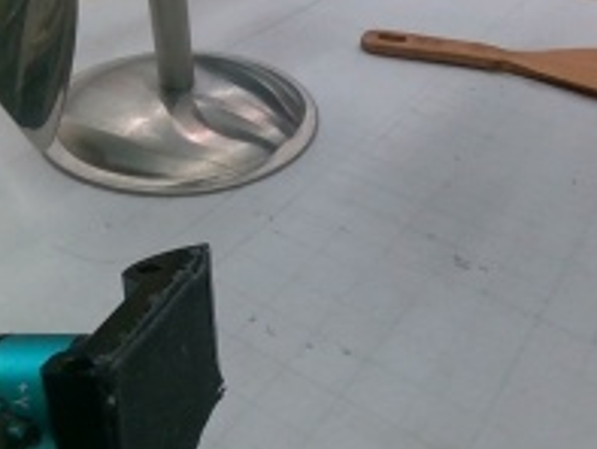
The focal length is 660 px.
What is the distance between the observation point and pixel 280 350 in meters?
0.25

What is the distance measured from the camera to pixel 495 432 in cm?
21.9

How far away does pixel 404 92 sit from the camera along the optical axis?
403 mm

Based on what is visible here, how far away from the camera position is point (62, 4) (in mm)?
263

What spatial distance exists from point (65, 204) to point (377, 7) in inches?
11.71

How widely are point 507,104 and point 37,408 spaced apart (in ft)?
1.21

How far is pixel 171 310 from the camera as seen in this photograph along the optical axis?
0.09 m

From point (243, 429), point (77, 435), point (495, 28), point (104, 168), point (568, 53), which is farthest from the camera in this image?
point (495, 28)

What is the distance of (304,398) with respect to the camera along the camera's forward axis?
230 millimetres

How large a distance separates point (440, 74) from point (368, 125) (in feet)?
0.28

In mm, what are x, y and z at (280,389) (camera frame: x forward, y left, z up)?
(233, 6, -59)

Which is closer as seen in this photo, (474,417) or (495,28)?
(474,417)

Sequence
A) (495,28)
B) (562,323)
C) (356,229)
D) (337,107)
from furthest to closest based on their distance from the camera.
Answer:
(495,28) > (337,107) > (356,229) > (562,323)

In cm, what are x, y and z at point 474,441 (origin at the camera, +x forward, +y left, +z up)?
(21.6, -6.0, -7.4)

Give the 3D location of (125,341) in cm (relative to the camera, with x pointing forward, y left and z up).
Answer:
(7.4, 1.9, -1.3)

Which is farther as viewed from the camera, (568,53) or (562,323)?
(568,53)

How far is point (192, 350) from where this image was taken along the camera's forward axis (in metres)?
0.09

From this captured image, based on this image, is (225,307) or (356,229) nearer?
(225,307)

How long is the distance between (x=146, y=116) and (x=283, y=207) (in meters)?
0.10

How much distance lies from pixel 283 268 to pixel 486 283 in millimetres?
87

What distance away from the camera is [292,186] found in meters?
0.33

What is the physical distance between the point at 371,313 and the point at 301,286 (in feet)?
0.10

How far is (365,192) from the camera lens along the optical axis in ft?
1.06
